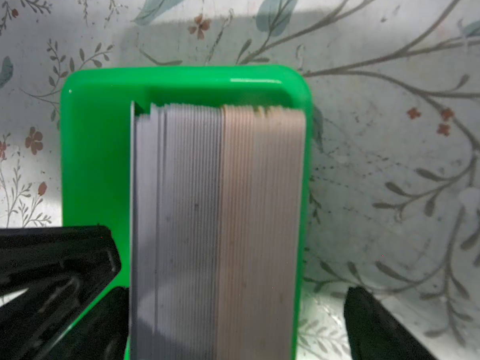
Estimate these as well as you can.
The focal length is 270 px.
Vertical end effector aim correction toward the credit cards @ <218, 225> (wrist cam) = up
Vertical end effector aim correction toward the green tray @ <94, 146> (wrist cam) = up
L/R offset from the gripper to the green tray @ <94, 146> = left: 58 mm
